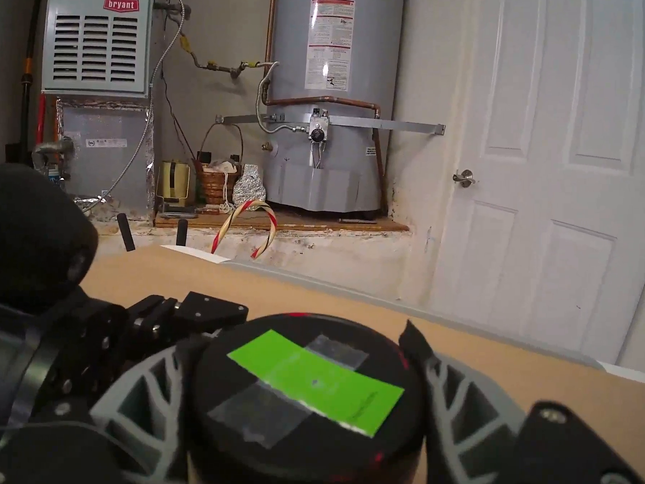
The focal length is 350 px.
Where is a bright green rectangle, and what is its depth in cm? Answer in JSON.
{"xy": [351, 399], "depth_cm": 9.1}
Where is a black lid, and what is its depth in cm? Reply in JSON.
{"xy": [326, 468], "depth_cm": 7.4}
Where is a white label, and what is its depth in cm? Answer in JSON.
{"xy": [332, 14], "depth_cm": 139.3}
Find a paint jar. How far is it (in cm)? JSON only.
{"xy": [306, 406], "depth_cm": 8.8}
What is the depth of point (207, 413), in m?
0.09
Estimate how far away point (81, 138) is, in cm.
124.8
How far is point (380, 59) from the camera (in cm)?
152.1
